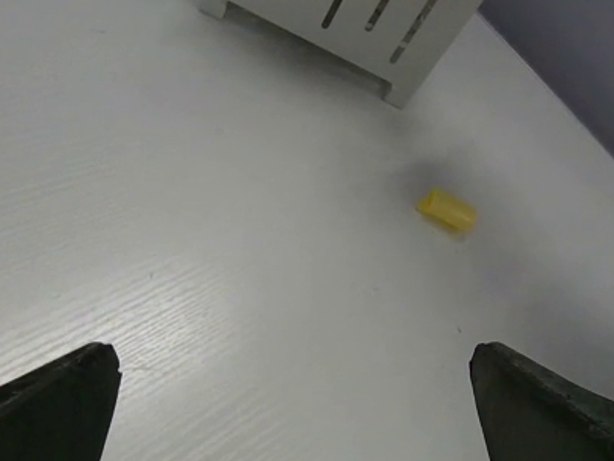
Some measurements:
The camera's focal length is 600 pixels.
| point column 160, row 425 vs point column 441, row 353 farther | point column 441, row 353 |
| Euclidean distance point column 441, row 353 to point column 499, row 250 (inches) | 5.0 |
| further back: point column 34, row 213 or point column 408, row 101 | point column 408, row 101 |
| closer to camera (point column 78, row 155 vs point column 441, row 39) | point column 78, row 155 |
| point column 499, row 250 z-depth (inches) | 18.6 |
